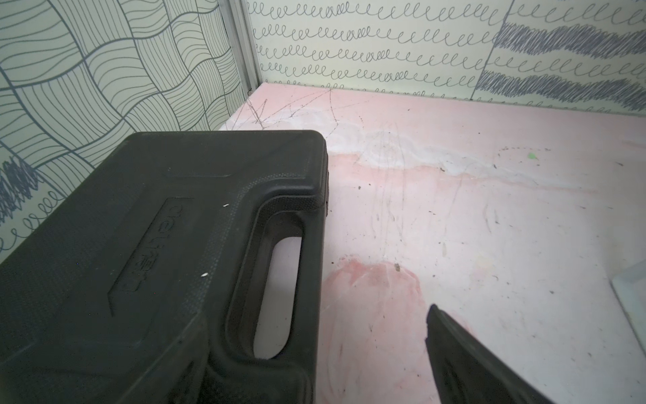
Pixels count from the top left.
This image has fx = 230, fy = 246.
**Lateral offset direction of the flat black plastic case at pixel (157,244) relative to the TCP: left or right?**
left

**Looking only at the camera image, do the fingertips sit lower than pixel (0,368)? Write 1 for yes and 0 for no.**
0

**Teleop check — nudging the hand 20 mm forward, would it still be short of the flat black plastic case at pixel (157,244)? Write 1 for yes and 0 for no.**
1

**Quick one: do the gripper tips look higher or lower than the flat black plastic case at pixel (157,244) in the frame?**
lower

